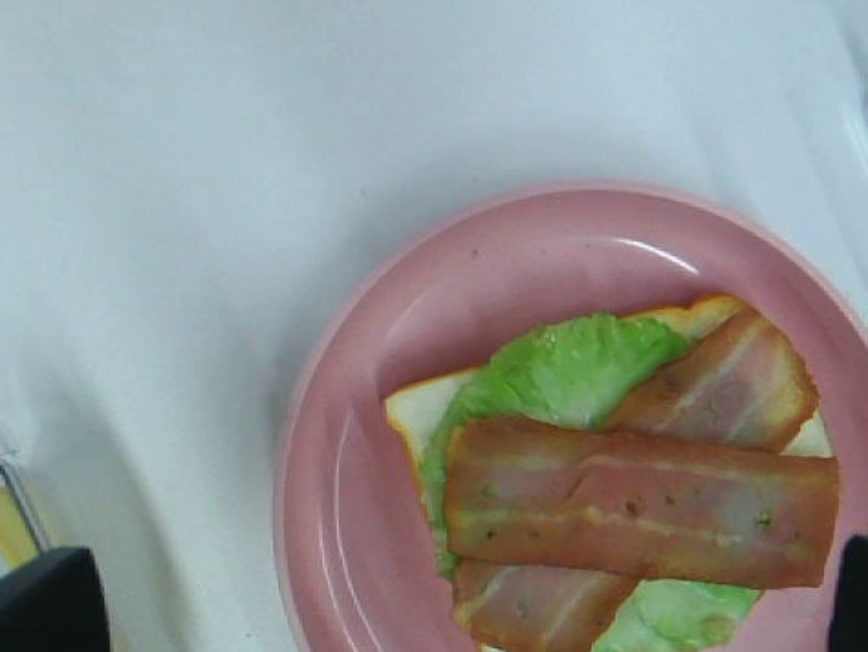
Query: If the wrist camera were remounted upside down, on which side of the bacon strip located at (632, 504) would the gripper show up in its photos, right or left?
Result: Right.
Query: Suppose you trimmed away the right half of the picture. Would most of the bacon strip remain?
Result: No.
